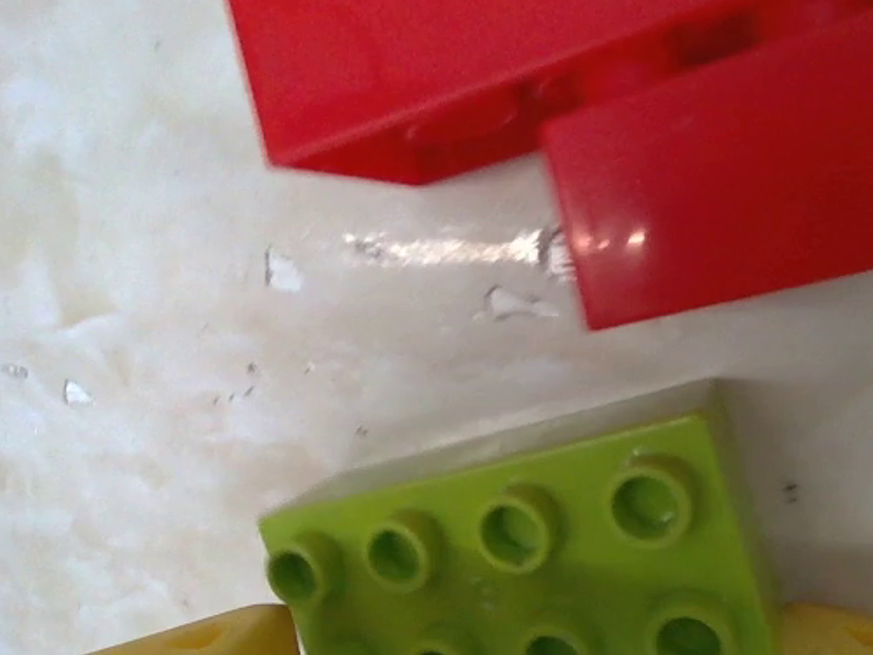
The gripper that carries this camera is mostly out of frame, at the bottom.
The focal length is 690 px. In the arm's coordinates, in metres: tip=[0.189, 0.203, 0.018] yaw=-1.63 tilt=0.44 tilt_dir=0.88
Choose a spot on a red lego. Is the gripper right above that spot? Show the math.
Red lego: at (765, 123)
Going straight down, the gripper lands at: (535, 639)
Offset right in the picture ≈ 0.026 m
Offset up in the picture ≈ 0.062 m
Picture right, in the arm's axes = (cos(yaw), sin(yaw)) = (cos(-1.63), sin(-1.63)) = (-0.059, -0.998)
Picture up, in the arm's axes = (-sin(yaw), cos(yaw)) = (0.998, -0.059)
Move = offset right × picture right + offset up × picture up = 0.026 × (-0.059, -0.998) + 0.062 × (0.998, -0.059) = (0.060, -0.030) m
Goal = tip + move = (0.189, 0.203) + (0.060, -0.030) = (0.249, 0.173) m
Distance to move = √(0.060² + (-0.030)²) = 0.067 m
Lined up (within 0.02 m)? 0.067 ≥ 0.02, so no
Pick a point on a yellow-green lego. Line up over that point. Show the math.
Yellow-green lego: at (587, 565)
Going straight down, the gripper lands at: (535, 639)
Offset right in the picture ≈ 0.010 m
Offset up in the picture ≈ 0.017 m
Picture right, in the arm's axes = (cos(yaw), sin(yaw)) = (cos(-1.63), sin(-1.63)) = (-0.059, -0.998)
Picture up, in the arm's axes = (-sin(yaw), cos(yaw)) = (0.998, -0.059)
Move = offset right × picture right + offset up × picture up = 0.010 × (-0.059, -0.998) + 0.017 × (0.998, -0.059) = (0.016, -0.011) m
Goal = tip + move = (0.189, 0.203) + (0.016, -0.011) = (0.205, 0.192) m
Distance to move = √(0.016² + (-0.011)²) = 0.019 m
Lined up before the move (within 0.02 m)? 0.019 < 0.02, so yes
